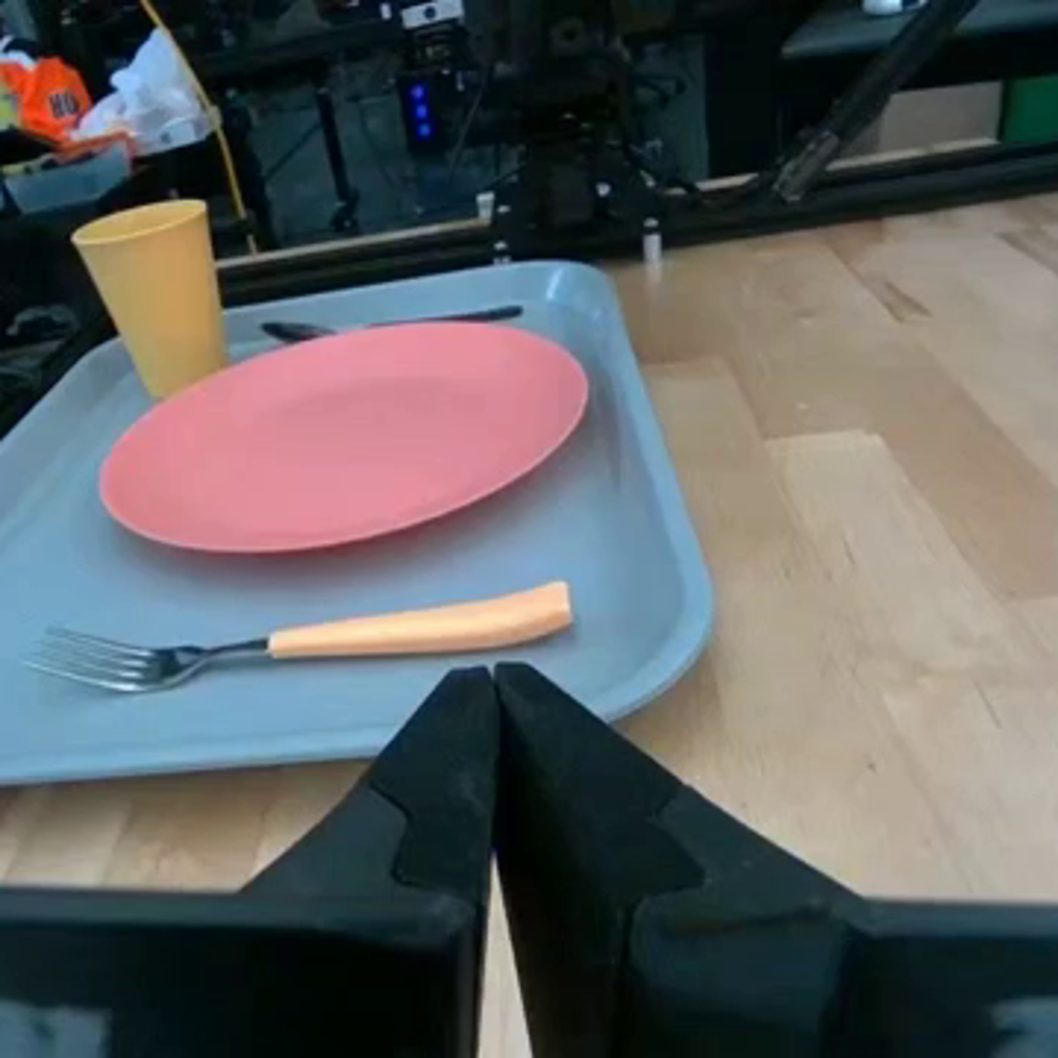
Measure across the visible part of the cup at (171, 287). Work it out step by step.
True span ~ 6.6 cm
Opposite edges: (114, 316), (213, 267)
Span in the image = sqrt((213 - 114)**2 + (316 - 267)**2) = 110 px
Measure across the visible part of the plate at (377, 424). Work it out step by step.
True span ~ 23.8 cm
Opposite edges: (100, 493), (585, 385)
Span in the image = sqrt((585 - 100)**2 + (493 - 385)**2) = 497 px
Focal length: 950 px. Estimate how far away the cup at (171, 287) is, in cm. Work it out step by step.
Depth = focal length * true span / span in the image = 950 * 6.6 / 110 = 57.0 cm
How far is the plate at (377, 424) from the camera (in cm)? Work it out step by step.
Depth = focal length * true span / span in the image = 950 * 23.8 / 497 = 45.5 cm
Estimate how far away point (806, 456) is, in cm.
40.8
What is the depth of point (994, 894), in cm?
22.2
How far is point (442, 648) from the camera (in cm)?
33.3
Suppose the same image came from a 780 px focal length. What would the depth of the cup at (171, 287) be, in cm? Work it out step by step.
Depth = focal length * true span / span in the image = 780 * 6.6 / 110 = 46.8 cm
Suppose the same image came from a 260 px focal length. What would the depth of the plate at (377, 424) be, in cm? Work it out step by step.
Depth = focal length * true span / span in the image = 260 * 23.8 / 497 = 12.5 cm
